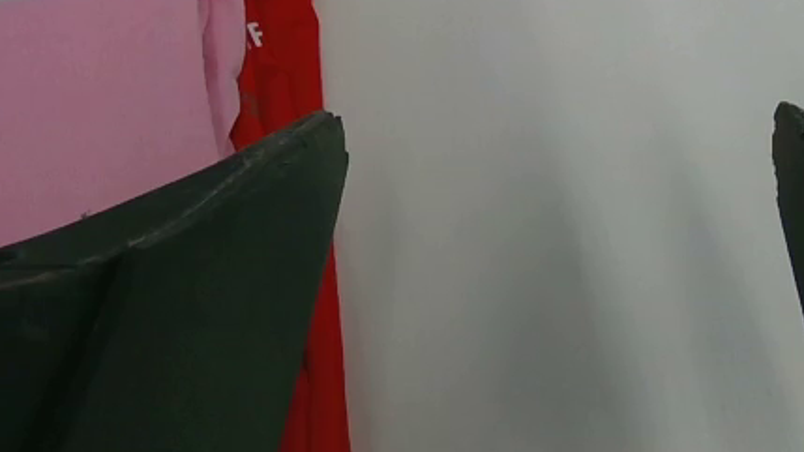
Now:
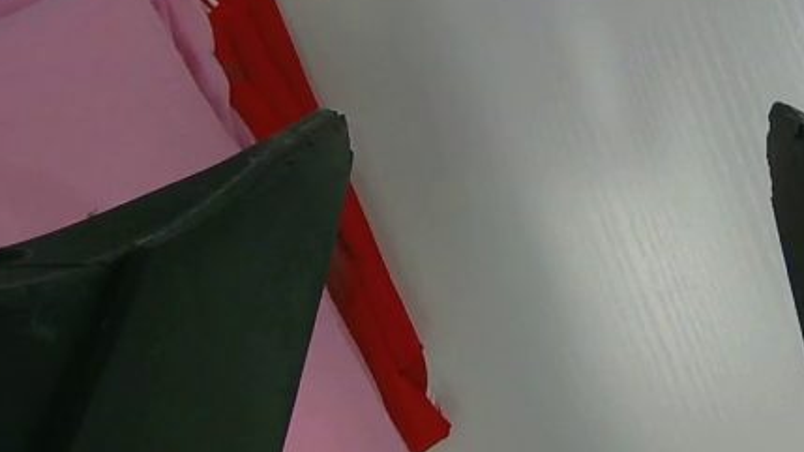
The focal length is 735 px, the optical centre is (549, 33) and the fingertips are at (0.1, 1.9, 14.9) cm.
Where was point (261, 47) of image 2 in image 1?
[288, 101]
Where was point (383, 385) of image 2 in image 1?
out of view
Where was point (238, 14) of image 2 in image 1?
[277, 65]
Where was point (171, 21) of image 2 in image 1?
[206, 21]
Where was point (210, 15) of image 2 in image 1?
[248, 50]
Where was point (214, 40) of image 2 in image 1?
[242, 67]
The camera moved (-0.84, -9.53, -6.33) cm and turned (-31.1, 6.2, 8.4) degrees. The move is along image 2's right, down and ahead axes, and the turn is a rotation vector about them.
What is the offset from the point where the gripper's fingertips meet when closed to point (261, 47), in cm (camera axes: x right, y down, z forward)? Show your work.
In image 1: (288, 101)
Lens distortion: small
With the camera's turn undone = (288, 101) rotated by (31.1, -6.2, -8.4) degrees = (146, -276)
Shift in y = -276 - 47 = -323 px
Pixels from centre = -276 - 33 = -309 px
Depth = (focal length * move down - pixels from centre * move ahead) / shift = (735 * (-9.53) - (-309) * (-6.33)) / (-323) = (-7004.55 - 1955.97) / (-323) = -8960.52 / (-323) = 27.7 cm
Right of the camera = (x - centre x) * depth / focal length = (261 - 549) * 27.7 / 735 = -10.9 cm
Down from the camera = (y - centre y) * depth / focal length = (47 - 33) * 27.7 / 735 = 0.5 cm
Offset = (right, down, depth) - fingertips = (-10.9, 0.5, 27.7) - (0.1, 1.9, 14.9) = (-11.0, -1.4, 12.8) cm
Would the fingertips close on that exact spot? no
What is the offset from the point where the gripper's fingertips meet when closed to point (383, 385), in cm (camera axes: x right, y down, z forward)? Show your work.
In image 1: out of view, so can't triangulate
Depth ~ 26.5 cm
Right of the camera ~ -6.1 cm
Down from the camera ~ 12.8 cm
Offset = (right, down, depth) - fingertips = (-6.1, 12.8, 26.5) - (0.1, 1.9, 14.9) = (-6.2, 10.9, 11.6) cm
Would the fingertips close on that exact spot? no
